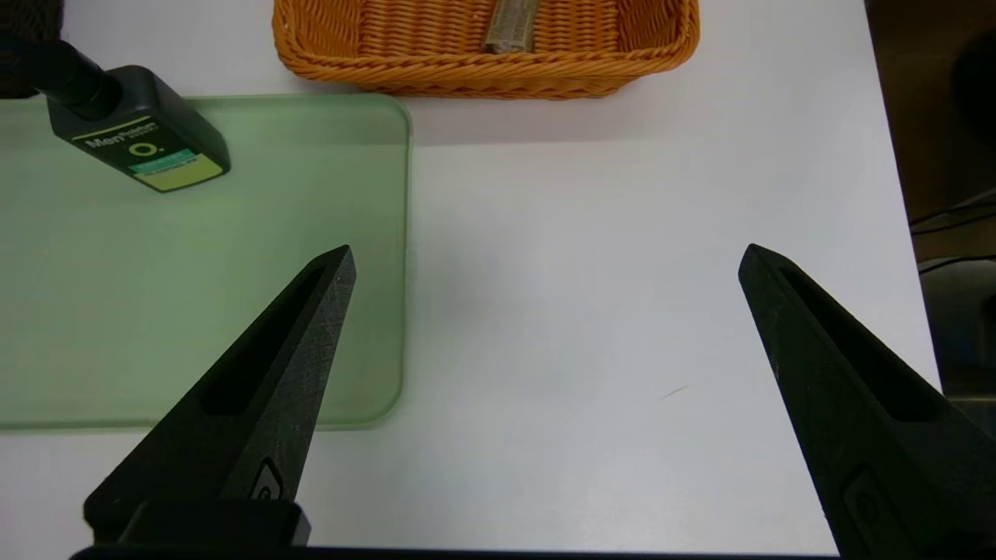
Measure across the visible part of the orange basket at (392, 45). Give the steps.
True size ~ 28.6 cm
Edge pixels: (277, 49), (694, 49)
Size in pixels = 694 - 277 = 417 px
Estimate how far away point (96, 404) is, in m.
0.37
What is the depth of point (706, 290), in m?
0.40
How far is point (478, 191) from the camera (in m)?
0.42
